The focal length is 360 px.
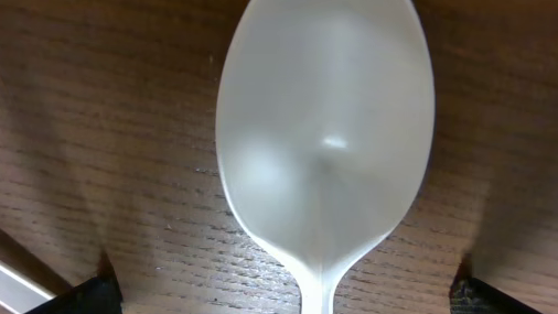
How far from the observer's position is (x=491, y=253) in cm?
8.7

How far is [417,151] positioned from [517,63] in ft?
0.08

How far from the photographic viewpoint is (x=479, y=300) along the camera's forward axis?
0.264ft

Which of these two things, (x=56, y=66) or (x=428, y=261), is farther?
(x=428, y=261)

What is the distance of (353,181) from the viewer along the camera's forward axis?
0.237ft

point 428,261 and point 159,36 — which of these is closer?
point 159,36

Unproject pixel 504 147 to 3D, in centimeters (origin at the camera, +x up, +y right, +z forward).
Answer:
(0.2, 4.7, 7.4)

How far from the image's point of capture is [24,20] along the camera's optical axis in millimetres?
64

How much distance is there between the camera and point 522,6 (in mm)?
62

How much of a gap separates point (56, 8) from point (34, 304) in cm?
7.6

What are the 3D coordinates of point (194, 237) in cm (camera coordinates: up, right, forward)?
(-1.9, -2.0, 8.6)

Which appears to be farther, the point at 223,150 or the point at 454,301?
the point at 454,301

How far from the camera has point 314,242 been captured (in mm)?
74

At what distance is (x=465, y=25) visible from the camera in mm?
64

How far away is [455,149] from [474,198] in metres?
0.01

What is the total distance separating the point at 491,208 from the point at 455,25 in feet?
0.14

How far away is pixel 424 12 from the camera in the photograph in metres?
0.06

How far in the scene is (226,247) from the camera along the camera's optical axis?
87mm

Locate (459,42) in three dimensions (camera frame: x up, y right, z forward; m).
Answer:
(0.021, 0.033, 0.065)

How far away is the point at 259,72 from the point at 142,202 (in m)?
0.04
